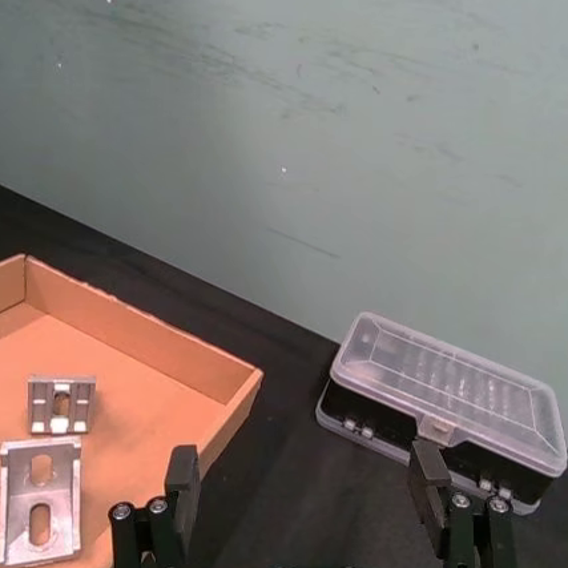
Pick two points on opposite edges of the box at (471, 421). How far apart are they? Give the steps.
Physical size: about 15.3 cm
Opposite edges: (335, 362), (565, 463)
Size in the image = sqrt((565 - 335)^2 + (463 - 362)^2) = 251 px
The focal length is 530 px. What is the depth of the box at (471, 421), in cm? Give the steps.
Distance = focal length * physical size / size in the image = 530 * 15.3 / 251 = 32.3 cm
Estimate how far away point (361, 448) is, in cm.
35.6
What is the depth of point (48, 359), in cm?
35.3
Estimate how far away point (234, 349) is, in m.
0.417
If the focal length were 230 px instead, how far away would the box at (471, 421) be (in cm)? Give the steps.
Distance = focal length * physical size / size in the image = 230 * 15.3 / 251 = 14.0 cm
